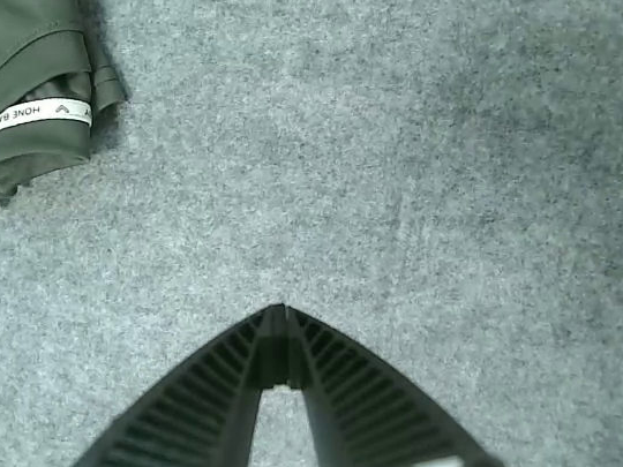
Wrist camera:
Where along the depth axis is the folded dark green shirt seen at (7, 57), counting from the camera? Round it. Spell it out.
Twenty-four centimetres.
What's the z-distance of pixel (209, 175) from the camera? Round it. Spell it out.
Twenty-seven centimetres.
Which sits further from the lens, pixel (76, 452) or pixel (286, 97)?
Pixel (76, 452).
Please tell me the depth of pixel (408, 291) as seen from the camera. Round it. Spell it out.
Twenty-six centimetres.
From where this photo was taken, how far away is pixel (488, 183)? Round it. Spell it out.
Twenty-four centimetres.
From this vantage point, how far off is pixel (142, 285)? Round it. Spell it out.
Twenty-eight centimetres.
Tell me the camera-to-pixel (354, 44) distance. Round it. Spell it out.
Twenty-five centimetres.
